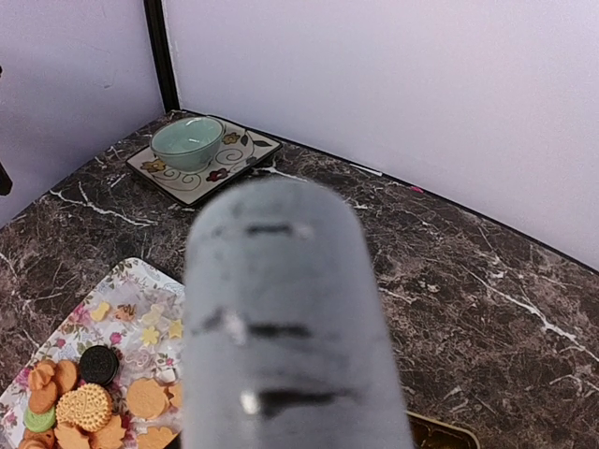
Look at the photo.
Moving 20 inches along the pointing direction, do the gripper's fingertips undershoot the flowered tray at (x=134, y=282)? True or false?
false
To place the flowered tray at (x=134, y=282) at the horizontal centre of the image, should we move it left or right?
right
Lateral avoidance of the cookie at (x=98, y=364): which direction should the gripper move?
right
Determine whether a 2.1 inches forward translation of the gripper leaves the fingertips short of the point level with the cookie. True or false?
true
